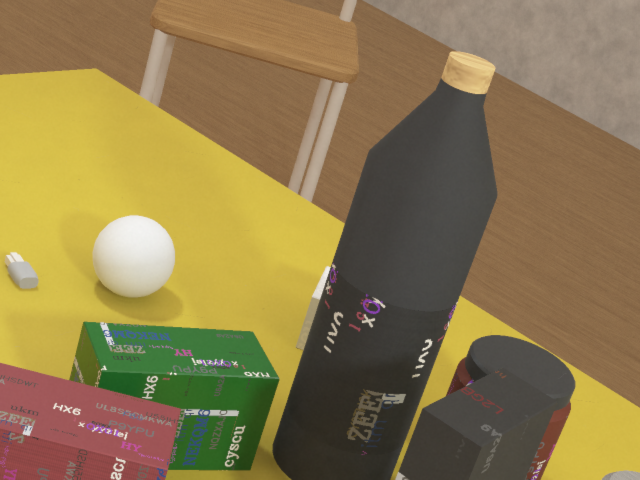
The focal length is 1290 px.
Quick check: how far is the bottle located at (392, 285) from the plug located at (21, 271) in mm? Just the number.
346
For the box located at (189, 379) and pixel (570, 42), whose distance to the camera is larger?
pixel (570, 42)
What is the depth value of the ball located at (133, 256) in mm? Just the number.
1016
So how far is the box located at (189, 379) from the ball located at (133, 256) in mm? Just the number.
210
Looking at this photo, what's the depth of the plug located at (21, 271) in mm? Just the number.
1019
Camera distance of the bottle located at (392, 285) in mm? Just the number.
818
